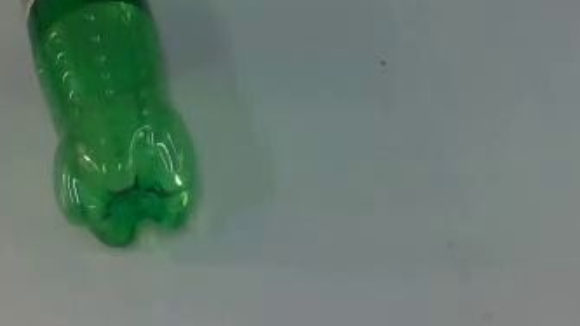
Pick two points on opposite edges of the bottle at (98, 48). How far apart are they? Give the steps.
Actual size ≈ 5.7 cm
Edges: (33, 60), (156, 38)
Size in the image = √((156 - 33)² + (60 - 38)²) = 125 px
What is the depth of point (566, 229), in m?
0.463
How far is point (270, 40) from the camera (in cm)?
54.3
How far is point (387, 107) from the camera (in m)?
0.512
